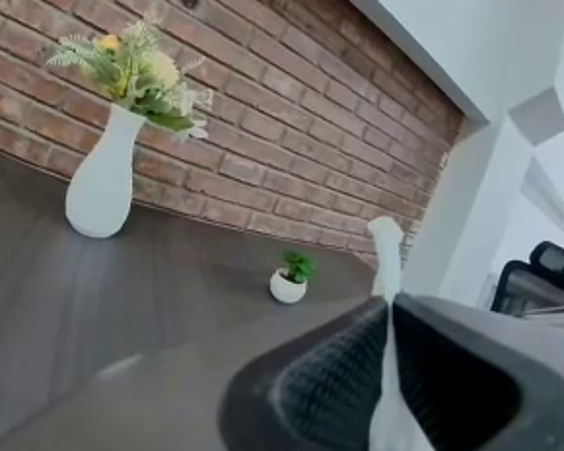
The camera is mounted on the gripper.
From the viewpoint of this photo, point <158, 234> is 23 inches away.
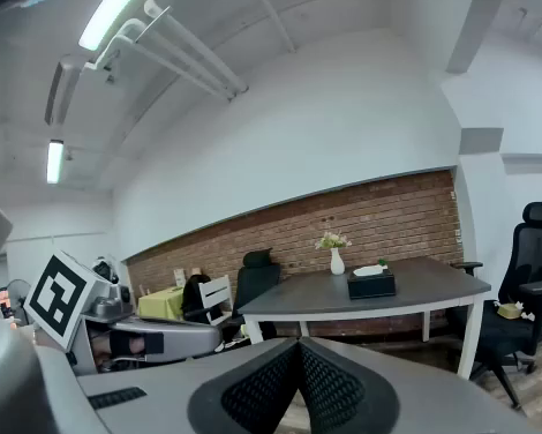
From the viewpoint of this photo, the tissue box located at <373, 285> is 24 inches away.
